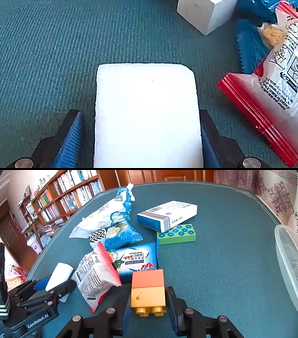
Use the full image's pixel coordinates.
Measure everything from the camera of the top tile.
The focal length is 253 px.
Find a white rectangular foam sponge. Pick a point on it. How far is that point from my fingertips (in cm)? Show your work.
Where the fingertips would meet: at (139, 115), depth ≈ 13.1 cm
White rectangular foam sponge: at (147, 130), depth ≈ 10.0 cm
Forward = object depth − fingertip depth = 10.0 − 13.1 = -3.1 cm
Right of the fingertips ≈ 0.3 cm
Down from the fingertips ≈ -0.1 cm
Total distance = √(forward² + right² + down²) = √((-3.1)² + 0.3² + (-0.1)²) = 3.1 cm
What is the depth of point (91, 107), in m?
0.134
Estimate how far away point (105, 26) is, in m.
0.173
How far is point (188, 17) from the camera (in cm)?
17.5
